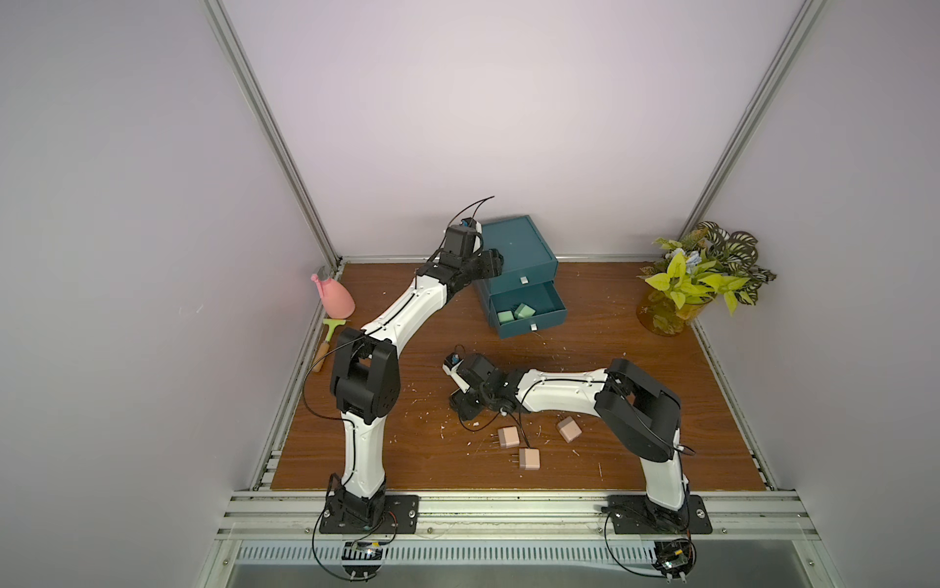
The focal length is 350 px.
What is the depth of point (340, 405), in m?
0.56
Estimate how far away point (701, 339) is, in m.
1.08
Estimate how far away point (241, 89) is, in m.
0.82
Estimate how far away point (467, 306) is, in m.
1.10
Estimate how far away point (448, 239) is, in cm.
72.8
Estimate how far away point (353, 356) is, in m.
0.54
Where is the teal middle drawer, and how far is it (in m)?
(551, 314), 0.901 m
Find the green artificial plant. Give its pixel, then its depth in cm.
(712, 260), 86.9 cm
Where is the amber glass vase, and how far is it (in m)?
(672, 304), 0.799 m
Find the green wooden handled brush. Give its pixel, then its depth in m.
(330, 322), 1.081 m
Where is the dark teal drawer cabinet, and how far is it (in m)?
(524, 295), 0.918 m
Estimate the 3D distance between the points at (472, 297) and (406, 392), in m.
0.36
